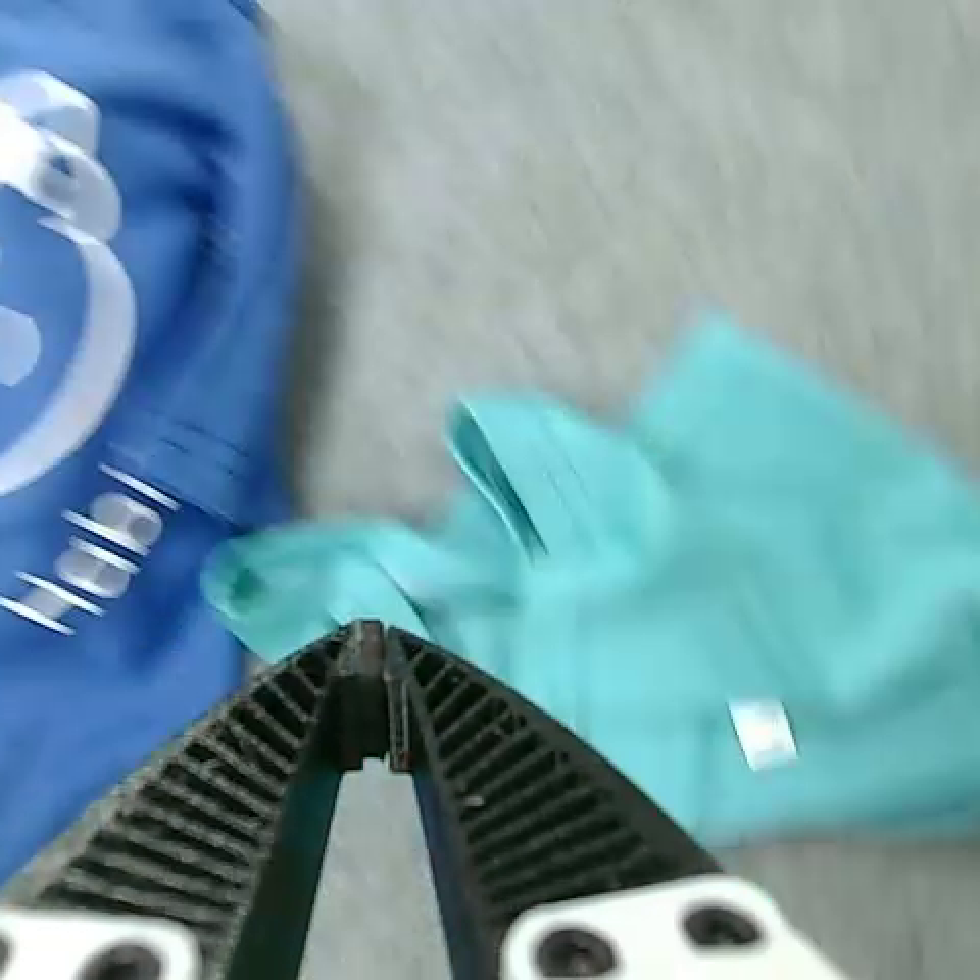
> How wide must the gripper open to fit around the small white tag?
0.6 inches
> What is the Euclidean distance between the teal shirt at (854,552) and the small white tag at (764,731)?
2.4 inches
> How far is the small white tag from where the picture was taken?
10.7 inches
